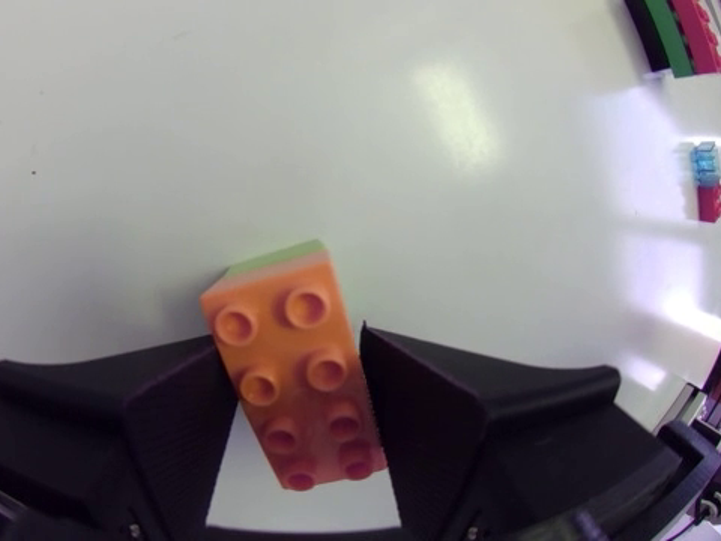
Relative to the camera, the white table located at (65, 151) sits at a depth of 8.4 cm.
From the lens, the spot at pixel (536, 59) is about 11.8 cm away.
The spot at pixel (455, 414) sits 6.9 cm from the camera.
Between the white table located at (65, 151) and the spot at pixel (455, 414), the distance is 14.9 cm.
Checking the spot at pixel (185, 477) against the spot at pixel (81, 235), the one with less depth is the spot at pixel (185, 477).
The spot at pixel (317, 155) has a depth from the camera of 10.7 cm.
